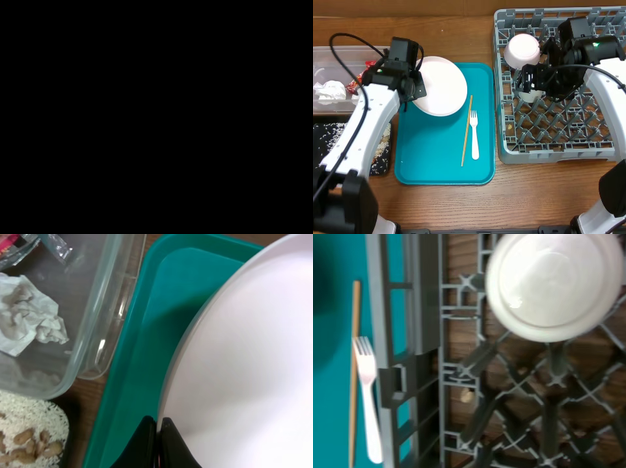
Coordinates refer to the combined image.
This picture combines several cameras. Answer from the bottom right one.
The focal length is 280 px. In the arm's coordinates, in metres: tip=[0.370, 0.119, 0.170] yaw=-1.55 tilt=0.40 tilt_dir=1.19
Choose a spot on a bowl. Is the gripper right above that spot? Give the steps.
Bowl: pixel (555, 274)
Spot straight below the gripper: (506, 360)
Gap right in the picture ≈ 0.031 m
Gap up in the picture ≈ 0.065 m
Picture right, in the arm's axes = (cos(yaw), sin(yaw)) = (cos(-1.55), sin(-1.55)) = (0.021, -1.000)
Picture up, in the arm's axes = (-sin(yaw), cos(yaw)) = (1.000, 0.021)
Move = gap right · picture right + gap up · picture up = 0.031 · (0.021, -1.000) + 0.065 · (1.000, 0.021) = (0.066, -0.030) m
New position = tip + move = (0.370, 0.119) + (0.066, -0.030) = (0.436, 0.089) m
Length of the move = √(0.066² + (-0.030)²) = 0.072 m
Lined up (within 0.02 m)? 0.072 ≥ 0.02, so no
